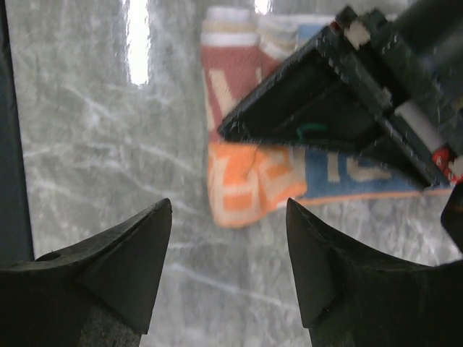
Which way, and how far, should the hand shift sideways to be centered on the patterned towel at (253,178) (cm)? Roughly 1.6 cm right for the patterned towel at (253,178).
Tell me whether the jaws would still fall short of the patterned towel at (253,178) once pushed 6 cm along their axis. Nope.
